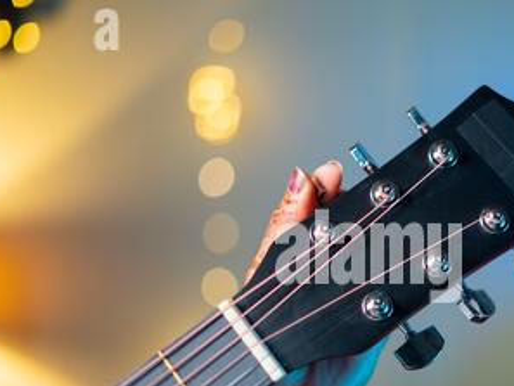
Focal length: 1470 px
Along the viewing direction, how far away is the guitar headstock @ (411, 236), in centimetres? 70cm.
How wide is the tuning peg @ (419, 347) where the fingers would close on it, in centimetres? 2cm.
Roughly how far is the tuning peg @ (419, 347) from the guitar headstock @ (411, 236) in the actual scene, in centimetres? 6cm.
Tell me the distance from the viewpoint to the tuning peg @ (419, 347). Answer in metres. 0.72m.
